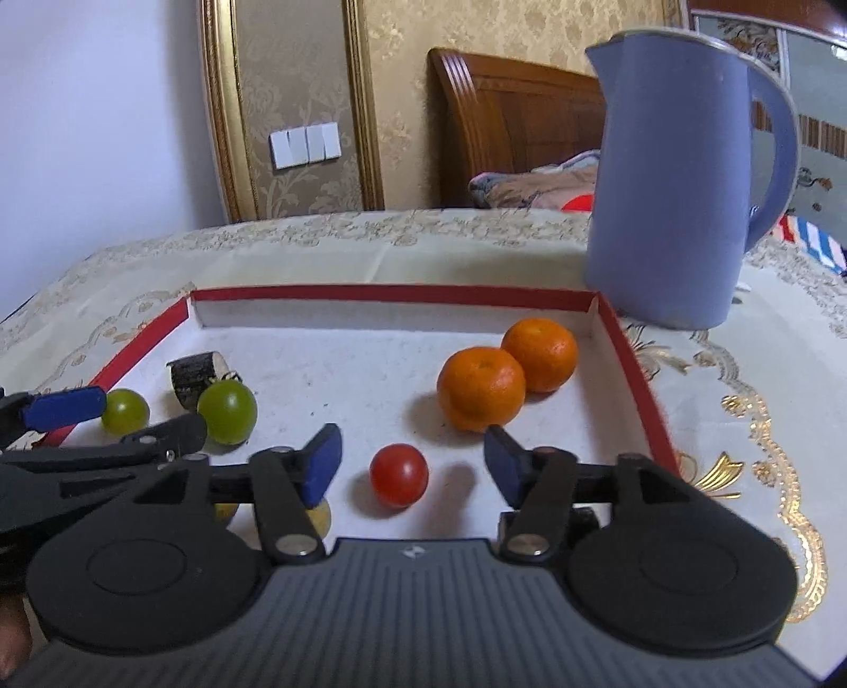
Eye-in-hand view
In the real scene, the blue jug at column 673, row 180 and the red cherry tomato at column 398, row 475 are separated by 26.9 centimetres, point to point.
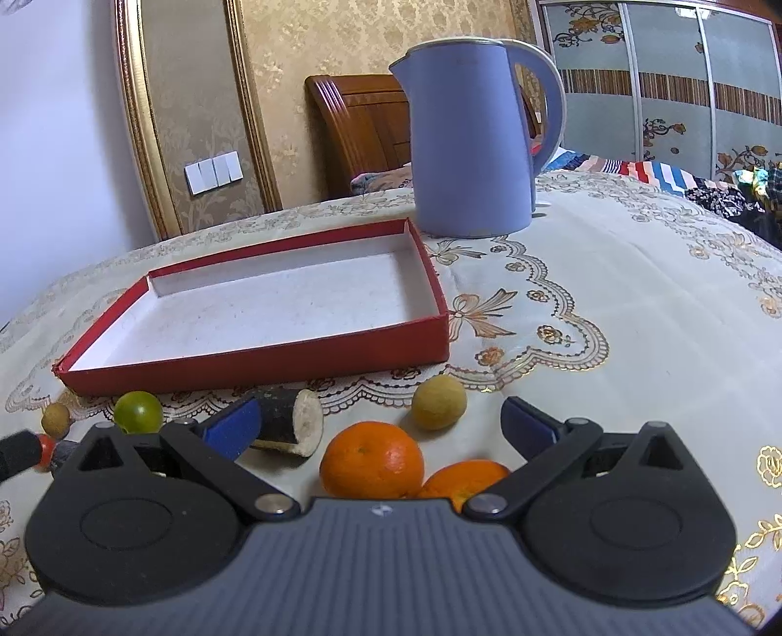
In the real scene, the yellow-brown round fruit at column 438, row 401 and the green fruit at column 138, row 411 are separated by 17.9 centimetres, point to point.
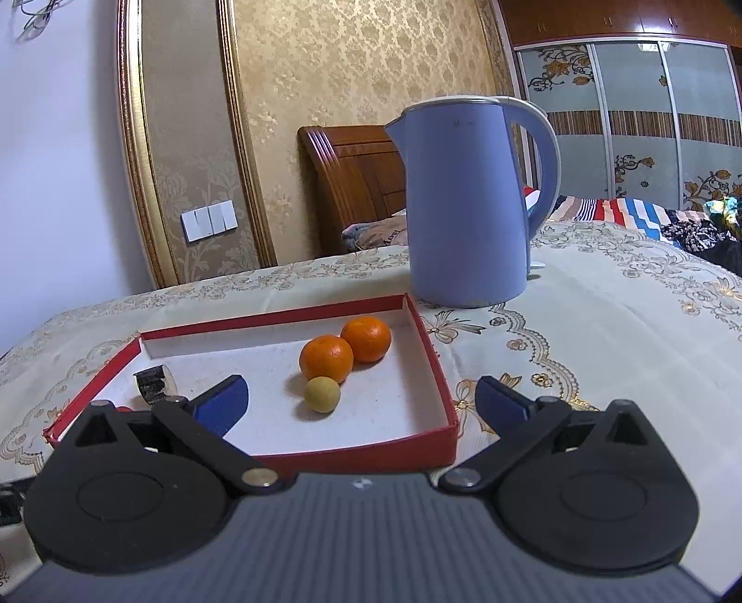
In the real scene, the small yellow-green fruit at column 323, row 394 and the blue electric kettle at column 469, row 200 are separated by 24.8 centimetres, point to point.
